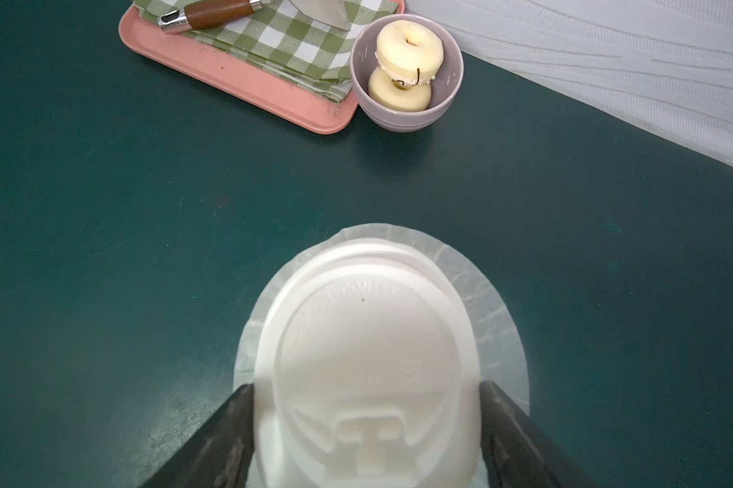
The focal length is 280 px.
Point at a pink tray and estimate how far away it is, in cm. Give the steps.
Position in the image: (255, 88)
Endpoints: (118, 26), (350, 119)
Apparent size = sqrt((350 - 118)^2 + (119 - 26)^2) = 250 px
True size ≈ 32.2 cm
Distance = focal length * true size / apparent size = 280 * 32.2 / 250 = 36.1 cm
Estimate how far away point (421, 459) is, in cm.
8.6
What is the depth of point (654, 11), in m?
0.278
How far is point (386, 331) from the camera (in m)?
0.102
